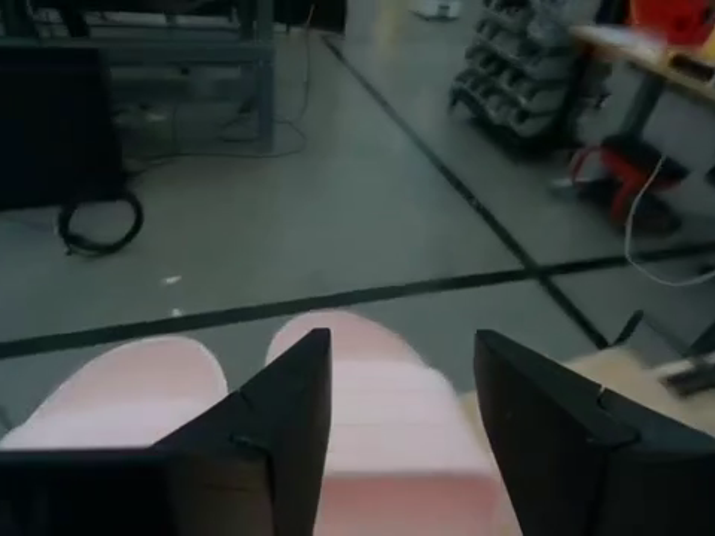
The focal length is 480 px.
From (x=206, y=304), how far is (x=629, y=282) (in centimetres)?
189.7

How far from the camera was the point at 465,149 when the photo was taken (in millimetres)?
3123

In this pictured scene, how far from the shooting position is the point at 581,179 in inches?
110.30

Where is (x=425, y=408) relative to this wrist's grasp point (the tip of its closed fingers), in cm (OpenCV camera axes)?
(2.0, 4.4, 11.1)

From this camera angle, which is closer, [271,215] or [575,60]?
[271,215]

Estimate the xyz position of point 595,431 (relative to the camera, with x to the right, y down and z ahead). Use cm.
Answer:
(3.1, 2.1, 6.2)

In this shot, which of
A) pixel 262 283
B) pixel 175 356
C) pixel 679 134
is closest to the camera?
pixel 175 356

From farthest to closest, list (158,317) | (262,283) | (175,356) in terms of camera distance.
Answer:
(262,283), (158,317), (175,356)

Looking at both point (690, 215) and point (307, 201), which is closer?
point (307, 201)

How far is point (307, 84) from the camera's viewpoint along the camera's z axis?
357.2 cm

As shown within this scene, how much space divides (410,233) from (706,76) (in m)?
1.359

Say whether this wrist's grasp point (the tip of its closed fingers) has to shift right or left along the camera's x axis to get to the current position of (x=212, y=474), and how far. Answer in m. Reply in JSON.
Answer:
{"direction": "left", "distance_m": 0.024}

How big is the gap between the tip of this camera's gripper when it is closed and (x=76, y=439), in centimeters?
16.1

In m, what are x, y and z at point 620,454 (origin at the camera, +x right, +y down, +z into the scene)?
(0.031, 0.022, 0.056)

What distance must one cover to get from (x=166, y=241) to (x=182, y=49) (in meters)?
0.971

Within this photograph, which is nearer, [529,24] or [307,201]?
[307,201]

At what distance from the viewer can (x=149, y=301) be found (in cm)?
171.0

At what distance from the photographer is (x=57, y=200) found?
203.7 centimetres

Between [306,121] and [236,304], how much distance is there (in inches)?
67.64

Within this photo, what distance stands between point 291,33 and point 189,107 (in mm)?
2003

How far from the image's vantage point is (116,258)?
1.861 metres

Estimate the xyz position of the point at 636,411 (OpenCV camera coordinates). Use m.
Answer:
(0.039, 0.020, 0.067)

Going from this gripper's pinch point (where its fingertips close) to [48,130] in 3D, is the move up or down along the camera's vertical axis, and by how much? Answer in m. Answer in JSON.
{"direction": "up", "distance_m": 0.552}

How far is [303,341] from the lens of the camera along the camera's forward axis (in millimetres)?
96

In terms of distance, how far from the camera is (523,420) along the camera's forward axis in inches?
3.17

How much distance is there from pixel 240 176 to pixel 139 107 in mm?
760

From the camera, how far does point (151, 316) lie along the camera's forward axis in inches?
65.15
